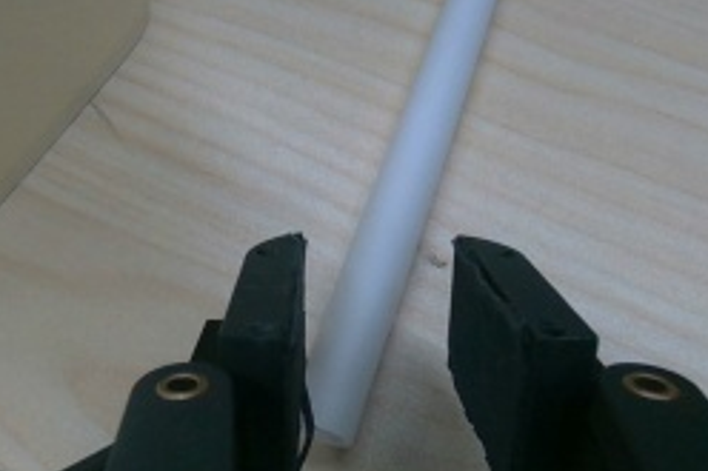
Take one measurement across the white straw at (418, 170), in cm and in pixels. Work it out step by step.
Physical size ≈ 1.2 cm
Endpoints: (385, 159), (437, 177)
Size in the image = sqrt((437 - 385)^2 + (177 - 159)^2) = 55 px
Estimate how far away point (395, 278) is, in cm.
12.3
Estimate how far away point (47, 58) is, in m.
0.135
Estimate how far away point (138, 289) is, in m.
0.129
